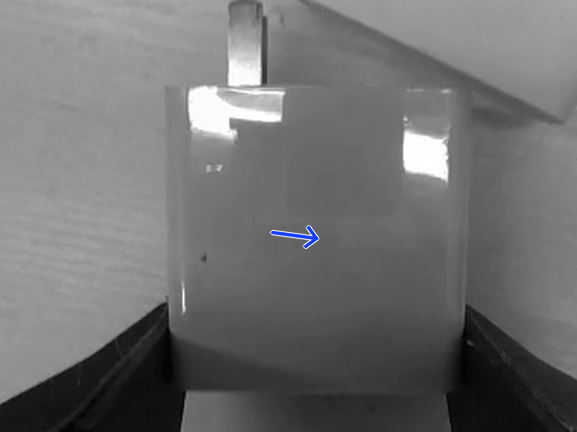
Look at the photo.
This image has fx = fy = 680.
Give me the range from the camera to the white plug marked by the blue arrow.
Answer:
12.1 centimetres
